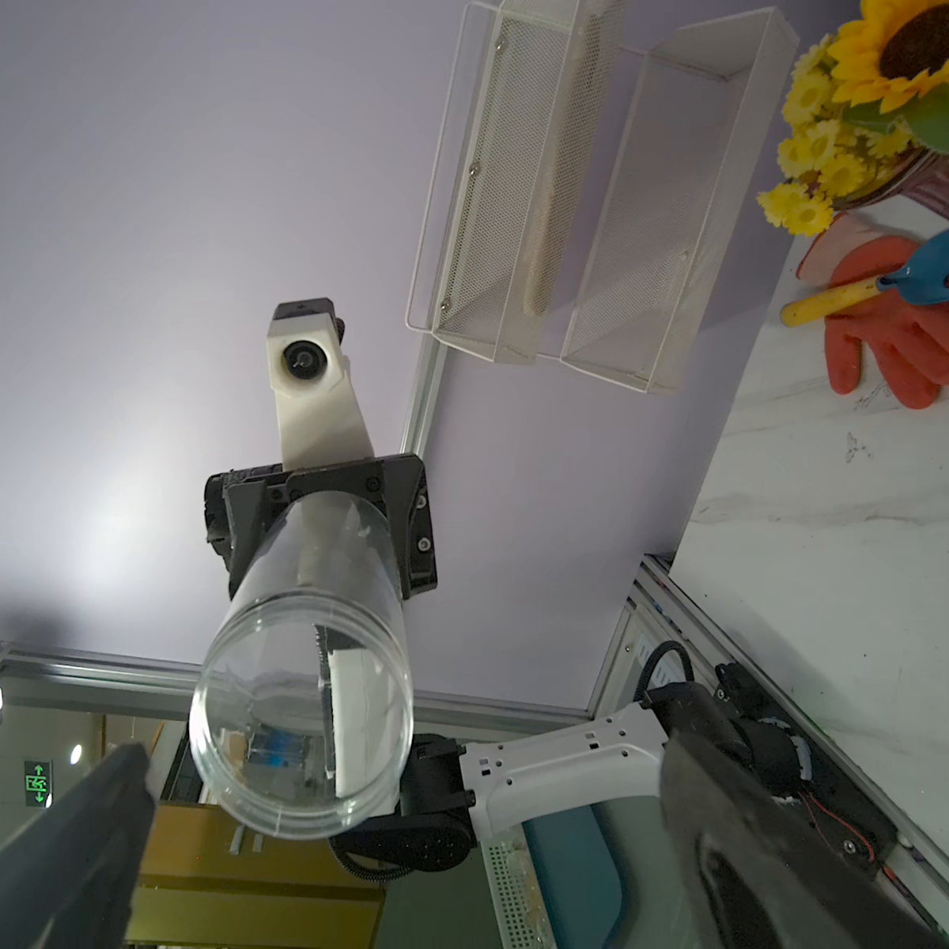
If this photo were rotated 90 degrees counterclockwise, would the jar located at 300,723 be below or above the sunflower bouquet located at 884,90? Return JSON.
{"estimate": "below"}
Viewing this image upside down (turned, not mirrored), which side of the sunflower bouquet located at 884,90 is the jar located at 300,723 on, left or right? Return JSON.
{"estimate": "right"}
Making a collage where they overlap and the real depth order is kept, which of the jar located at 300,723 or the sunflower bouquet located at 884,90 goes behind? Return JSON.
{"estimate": "the sunflower bouquet"}
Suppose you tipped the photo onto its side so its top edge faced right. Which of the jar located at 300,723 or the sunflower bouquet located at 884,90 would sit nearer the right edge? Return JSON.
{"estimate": "the sunflower bouquet"}
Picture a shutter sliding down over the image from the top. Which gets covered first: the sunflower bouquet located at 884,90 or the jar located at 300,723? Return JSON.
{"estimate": "the sunflower bouquet"}
